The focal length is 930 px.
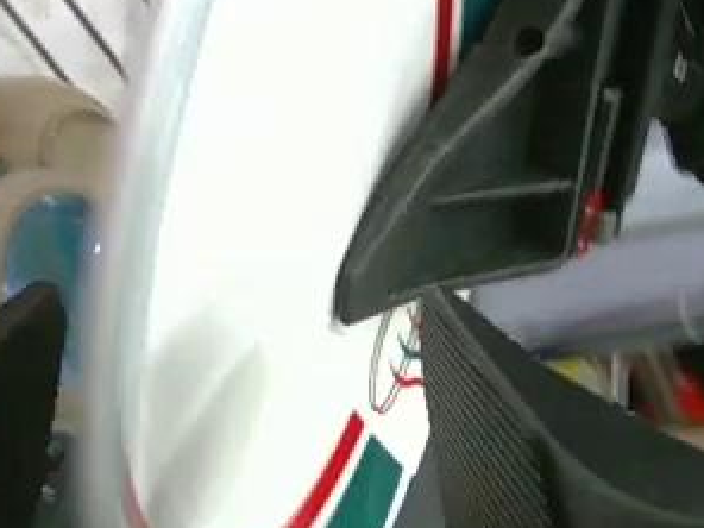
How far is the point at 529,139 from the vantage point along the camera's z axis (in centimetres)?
24.5

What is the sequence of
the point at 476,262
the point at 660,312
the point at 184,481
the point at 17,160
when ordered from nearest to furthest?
the point at 184,481, the point at 476,262, the point at 17,160, the point at 660,312

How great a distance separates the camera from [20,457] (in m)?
0.118

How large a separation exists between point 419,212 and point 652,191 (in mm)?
381

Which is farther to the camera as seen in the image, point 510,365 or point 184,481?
point 184,481

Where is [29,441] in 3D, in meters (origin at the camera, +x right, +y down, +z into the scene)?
(-0.043, 0.023, 0.123)

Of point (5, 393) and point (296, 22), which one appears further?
point (296, 22)

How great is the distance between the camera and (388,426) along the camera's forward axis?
241mm

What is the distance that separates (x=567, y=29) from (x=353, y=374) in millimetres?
99

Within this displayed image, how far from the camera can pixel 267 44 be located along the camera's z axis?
14.6 centimetres

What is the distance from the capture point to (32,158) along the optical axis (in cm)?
35.5

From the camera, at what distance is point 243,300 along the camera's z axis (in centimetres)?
16.3

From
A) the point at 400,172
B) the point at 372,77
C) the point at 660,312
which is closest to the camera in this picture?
the point at 372,77

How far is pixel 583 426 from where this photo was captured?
0.301 feet

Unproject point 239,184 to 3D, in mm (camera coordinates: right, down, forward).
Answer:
(-19, -13, 151)

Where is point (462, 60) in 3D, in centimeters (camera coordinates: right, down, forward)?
(2.8, -5.3, 23.9)

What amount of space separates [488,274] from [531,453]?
16.3cm

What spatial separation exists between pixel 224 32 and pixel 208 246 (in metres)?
0.034

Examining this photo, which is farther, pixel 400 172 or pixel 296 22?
pixel 400 172

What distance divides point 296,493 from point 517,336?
0.822 meters

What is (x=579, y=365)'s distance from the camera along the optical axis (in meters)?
1.080

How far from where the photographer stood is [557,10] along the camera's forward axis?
8.78 inches

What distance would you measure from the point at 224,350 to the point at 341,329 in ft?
0.190
